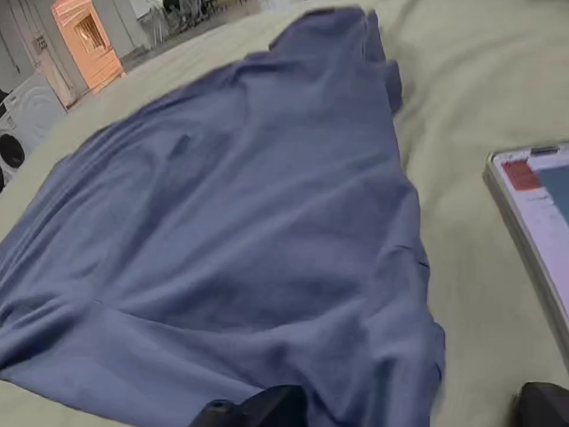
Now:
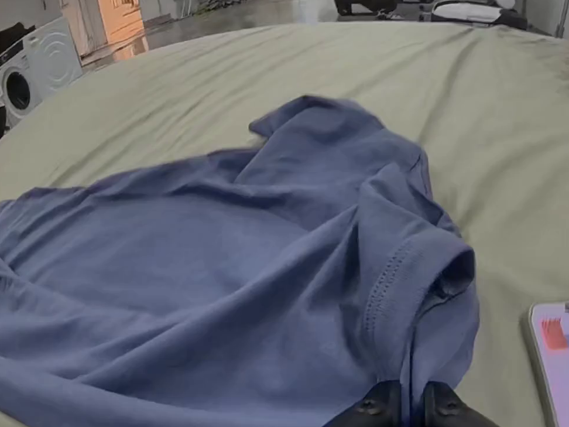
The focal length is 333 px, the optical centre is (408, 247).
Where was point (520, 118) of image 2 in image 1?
[475, 27]
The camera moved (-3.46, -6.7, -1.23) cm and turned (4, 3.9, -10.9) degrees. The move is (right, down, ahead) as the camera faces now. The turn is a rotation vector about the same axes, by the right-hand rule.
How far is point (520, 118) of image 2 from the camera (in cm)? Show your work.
Same point in image 1: (475, 27)
Lens distortion: too large to triangulate
Depth by eye ≈ 38.9 cm
